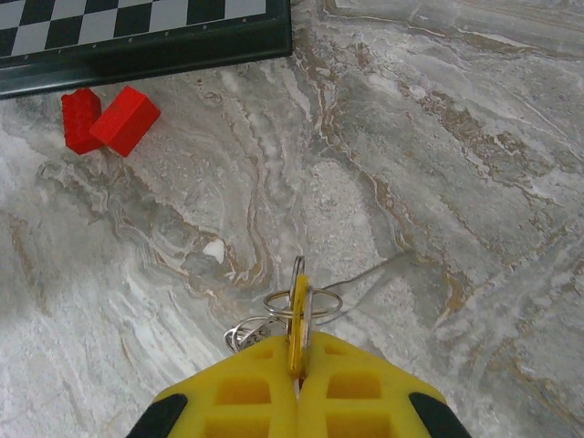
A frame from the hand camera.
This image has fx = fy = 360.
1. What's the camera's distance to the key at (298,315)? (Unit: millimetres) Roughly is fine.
76 mm
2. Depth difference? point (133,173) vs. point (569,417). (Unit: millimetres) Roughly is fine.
118 mm
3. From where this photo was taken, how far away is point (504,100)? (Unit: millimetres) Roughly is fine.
311 mm
